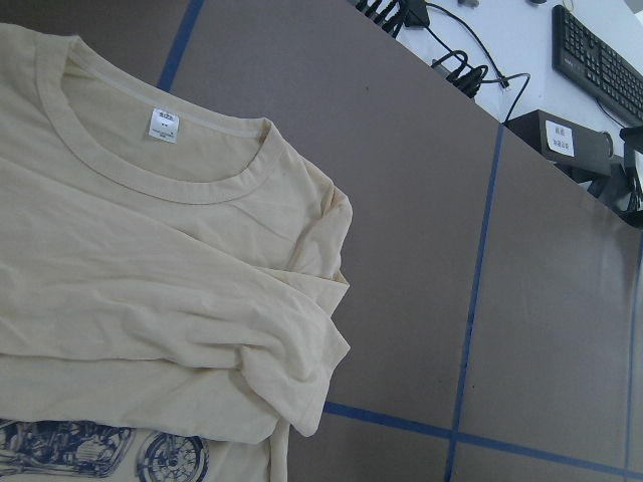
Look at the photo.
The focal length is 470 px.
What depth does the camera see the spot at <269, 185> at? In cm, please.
around 44.9 cm

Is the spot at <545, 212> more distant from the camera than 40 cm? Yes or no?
yes

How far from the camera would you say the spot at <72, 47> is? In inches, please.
around 14.1 in

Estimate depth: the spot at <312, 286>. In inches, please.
around 18.2 in

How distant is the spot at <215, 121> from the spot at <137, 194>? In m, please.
around 0.102 m

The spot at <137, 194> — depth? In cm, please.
around 37.1 cm

